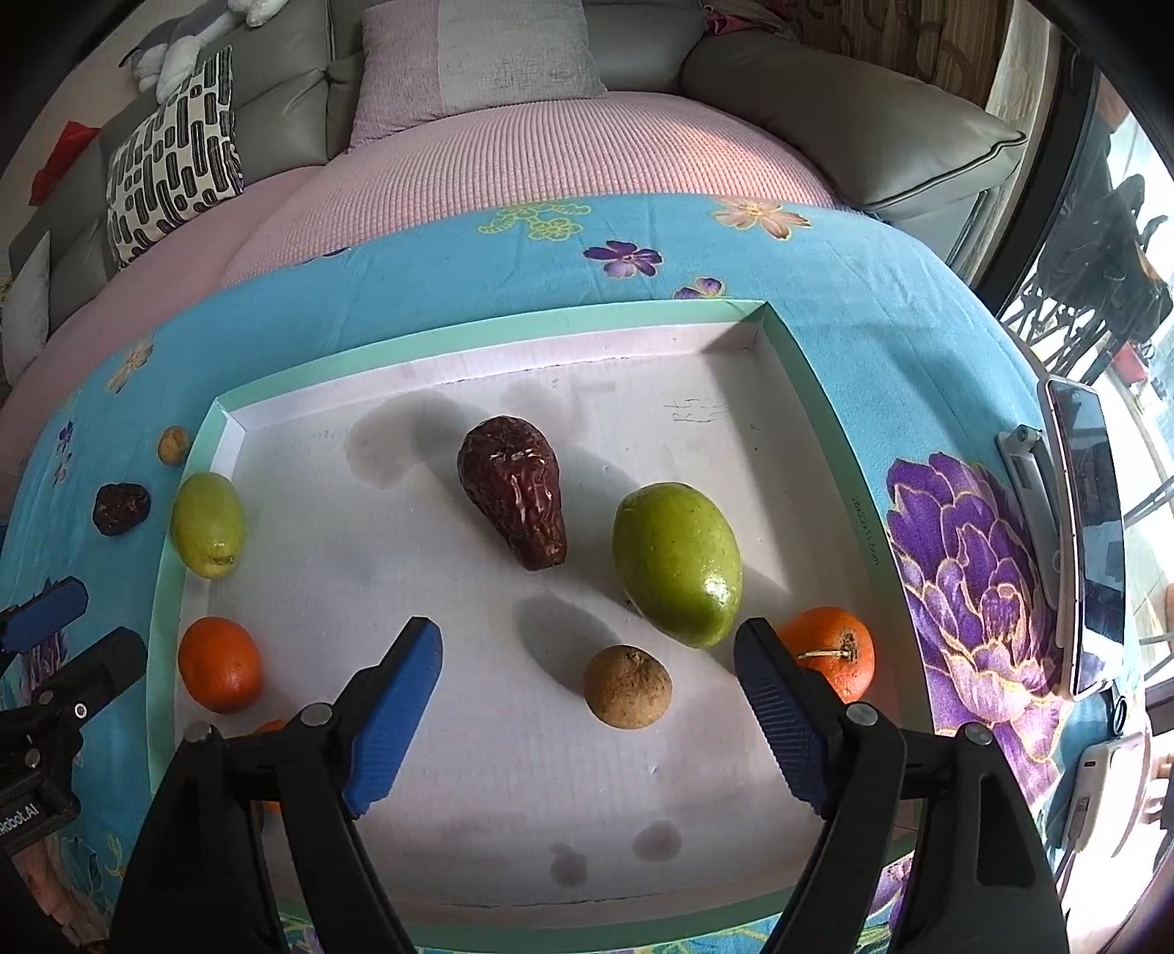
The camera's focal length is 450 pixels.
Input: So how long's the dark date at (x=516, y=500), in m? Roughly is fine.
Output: ~0.05 m
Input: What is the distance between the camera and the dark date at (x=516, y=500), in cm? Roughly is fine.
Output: ~14 cm
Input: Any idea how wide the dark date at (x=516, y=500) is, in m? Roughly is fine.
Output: ~0.03 m
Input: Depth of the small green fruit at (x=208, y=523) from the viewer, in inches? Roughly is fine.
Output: ~5 in
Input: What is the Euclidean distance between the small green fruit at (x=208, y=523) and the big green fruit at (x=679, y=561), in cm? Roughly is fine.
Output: ~18 cm
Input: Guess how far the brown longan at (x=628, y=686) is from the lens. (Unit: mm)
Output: ~118 mm
